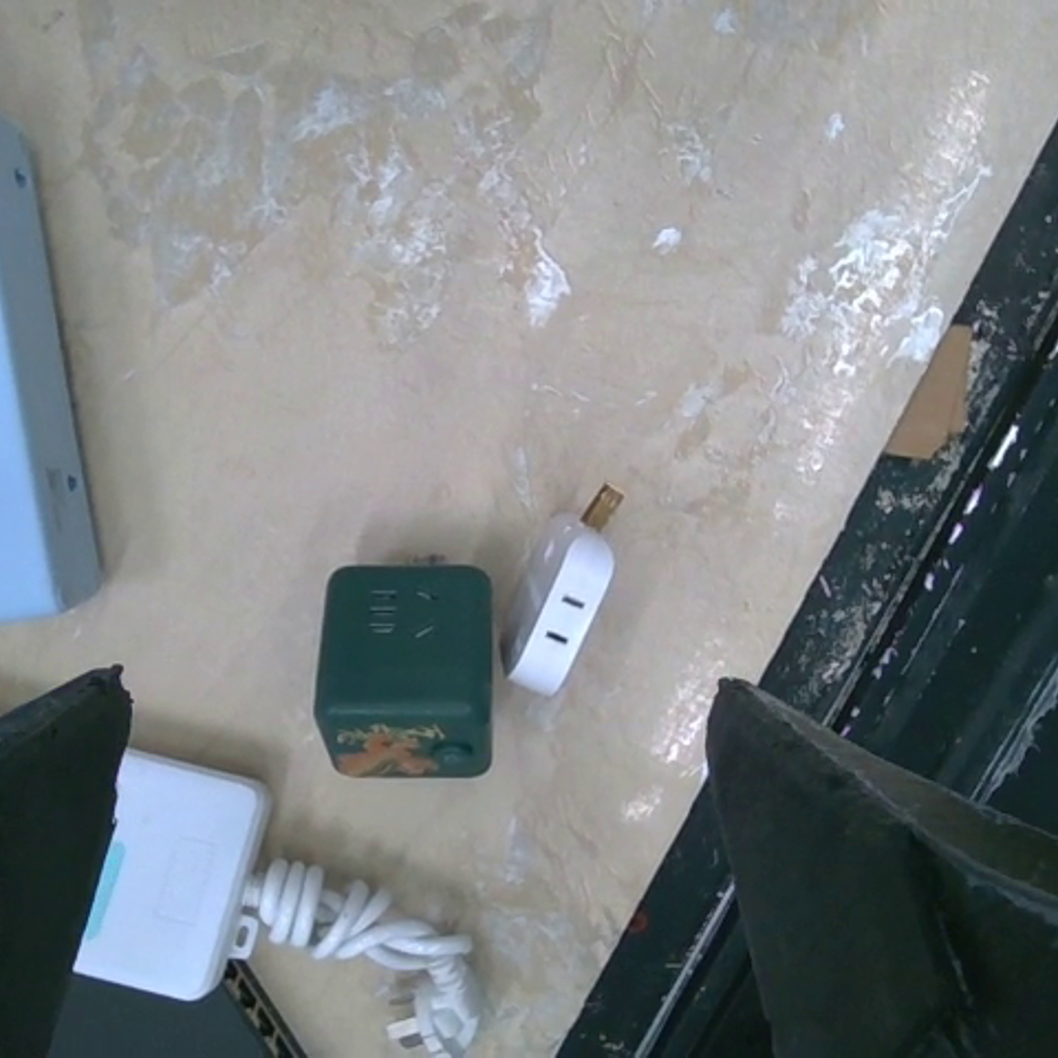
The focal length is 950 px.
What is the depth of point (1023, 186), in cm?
34.9
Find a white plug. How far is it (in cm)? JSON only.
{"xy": [567, 563], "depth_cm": 29.8}
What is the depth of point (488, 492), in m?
0.36
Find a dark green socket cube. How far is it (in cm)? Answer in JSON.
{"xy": [404, 651], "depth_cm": 30.5}
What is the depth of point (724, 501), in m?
0.36
